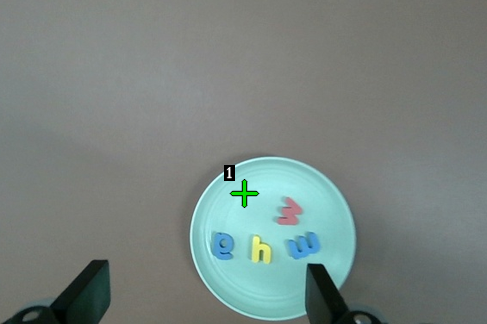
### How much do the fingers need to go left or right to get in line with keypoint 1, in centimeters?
Right: 2.9cm

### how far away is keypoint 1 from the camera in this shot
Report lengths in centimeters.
43.2cm

